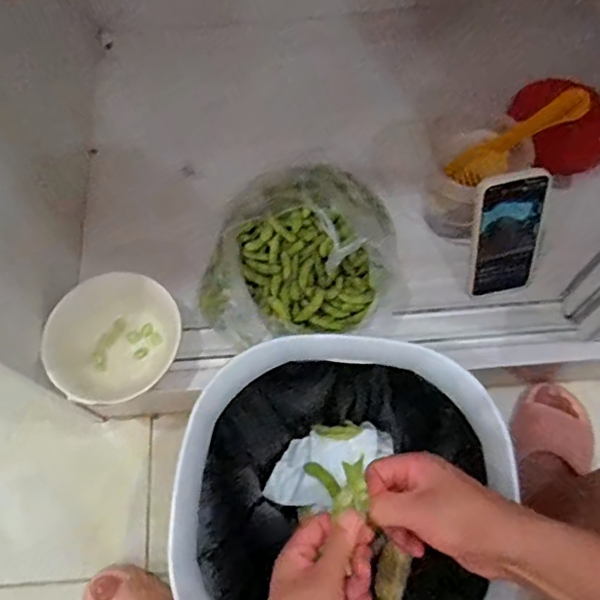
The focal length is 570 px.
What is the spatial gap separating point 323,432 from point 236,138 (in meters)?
0.458

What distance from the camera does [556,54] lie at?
31.26 inches

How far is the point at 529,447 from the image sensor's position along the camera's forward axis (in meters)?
0.711

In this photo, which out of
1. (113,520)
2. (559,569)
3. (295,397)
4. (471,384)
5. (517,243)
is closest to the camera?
(559,569)

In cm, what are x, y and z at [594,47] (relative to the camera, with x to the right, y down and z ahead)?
(38.5, -33.0, 74.2)

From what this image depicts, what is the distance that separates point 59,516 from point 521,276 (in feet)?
2.186

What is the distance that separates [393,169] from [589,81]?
0.309 metres

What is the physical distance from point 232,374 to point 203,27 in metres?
0.563

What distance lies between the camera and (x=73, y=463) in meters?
0.769

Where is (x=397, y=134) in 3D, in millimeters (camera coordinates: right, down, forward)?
(127, -216, 742)

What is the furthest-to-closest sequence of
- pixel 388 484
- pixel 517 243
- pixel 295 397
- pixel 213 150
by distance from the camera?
pixel 213 150 > pixel 517 243 > pixel 295 397 > pixel 388 484

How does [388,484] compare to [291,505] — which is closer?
[388,484]

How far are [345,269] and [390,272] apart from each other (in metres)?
0.058

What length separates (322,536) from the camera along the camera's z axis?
1.355 feet

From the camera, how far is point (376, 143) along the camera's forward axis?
755 mm

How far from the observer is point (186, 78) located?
0.836 metres

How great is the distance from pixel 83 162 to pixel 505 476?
626 millimetres

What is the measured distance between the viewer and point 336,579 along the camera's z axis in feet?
1.268

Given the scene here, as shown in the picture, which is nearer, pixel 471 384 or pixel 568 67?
pixel 471 384

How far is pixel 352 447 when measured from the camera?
61.9cm

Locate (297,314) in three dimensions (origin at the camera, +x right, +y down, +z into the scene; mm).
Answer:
(-3, 17, 667)

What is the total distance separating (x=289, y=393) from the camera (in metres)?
0.561

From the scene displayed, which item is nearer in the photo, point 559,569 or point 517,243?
point 559,569
